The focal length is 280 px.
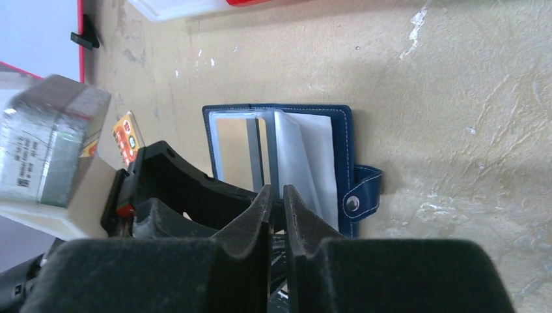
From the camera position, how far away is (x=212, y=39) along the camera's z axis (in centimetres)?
26.4

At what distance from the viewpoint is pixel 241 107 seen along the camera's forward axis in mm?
256

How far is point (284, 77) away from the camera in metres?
0.22

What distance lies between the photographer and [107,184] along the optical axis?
149 mm

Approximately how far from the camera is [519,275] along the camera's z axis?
0.15 m

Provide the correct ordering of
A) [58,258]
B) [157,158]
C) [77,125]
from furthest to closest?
[157,158], [77,125], [58,258]

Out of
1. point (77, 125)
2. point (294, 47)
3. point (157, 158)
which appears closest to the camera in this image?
point (77, 125)

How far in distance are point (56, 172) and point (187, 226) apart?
0.06 metres

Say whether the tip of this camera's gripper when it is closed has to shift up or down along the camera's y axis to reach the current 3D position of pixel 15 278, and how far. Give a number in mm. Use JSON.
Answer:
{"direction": "down", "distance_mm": 49}

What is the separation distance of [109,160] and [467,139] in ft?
2.08

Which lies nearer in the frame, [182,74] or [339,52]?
[339,52]

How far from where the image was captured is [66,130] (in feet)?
0.34

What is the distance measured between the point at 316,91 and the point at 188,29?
0.550ft

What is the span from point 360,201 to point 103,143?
1.925 feet

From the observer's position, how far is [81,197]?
0.413 ft

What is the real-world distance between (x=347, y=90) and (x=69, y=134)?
152mm

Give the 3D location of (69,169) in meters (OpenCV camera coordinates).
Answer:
(-0.083, 0.003, 0.109)

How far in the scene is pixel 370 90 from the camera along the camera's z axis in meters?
0.17

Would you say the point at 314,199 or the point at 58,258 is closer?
the point at 58,258

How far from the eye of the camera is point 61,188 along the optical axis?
0.11m

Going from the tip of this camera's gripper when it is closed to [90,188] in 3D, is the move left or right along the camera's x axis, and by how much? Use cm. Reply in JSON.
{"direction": "left", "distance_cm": 9.0}

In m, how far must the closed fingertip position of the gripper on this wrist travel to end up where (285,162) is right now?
0.07

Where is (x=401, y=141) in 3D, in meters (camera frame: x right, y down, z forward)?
(0.073, -0.012, 0.170)

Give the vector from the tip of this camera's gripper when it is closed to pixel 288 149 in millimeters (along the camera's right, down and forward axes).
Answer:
(7, -24, 65)

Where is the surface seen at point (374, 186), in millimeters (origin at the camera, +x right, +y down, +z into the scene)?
(59, 16, 179)

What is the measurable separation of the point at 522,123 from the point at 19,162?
0.21 metres

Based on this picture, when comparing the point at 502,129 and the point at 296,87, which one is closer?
the point at 502,129
